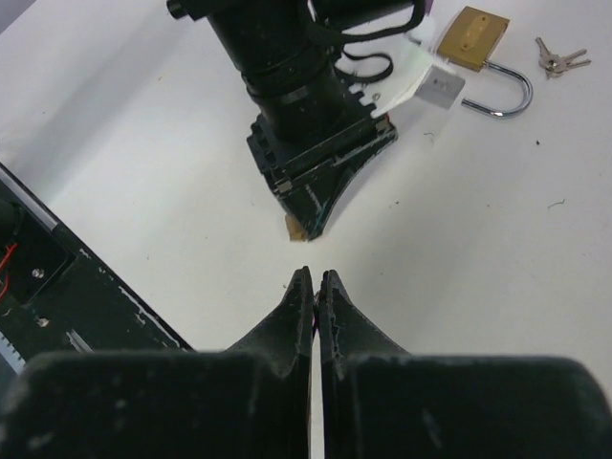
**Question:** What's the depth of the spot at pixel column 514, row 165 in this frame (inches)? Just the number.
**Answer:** 15.1

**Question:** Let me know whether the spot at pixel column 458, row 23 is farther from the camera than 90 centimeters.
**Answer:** No.

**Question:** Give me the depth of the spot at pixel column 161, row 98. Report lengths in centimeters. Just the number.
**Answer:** 50.6

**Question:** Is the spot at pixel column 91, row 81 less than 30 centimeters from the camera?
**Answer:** No.

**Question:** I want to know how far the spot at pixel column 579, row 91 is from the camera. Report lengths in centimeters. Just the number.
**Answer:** 39.6

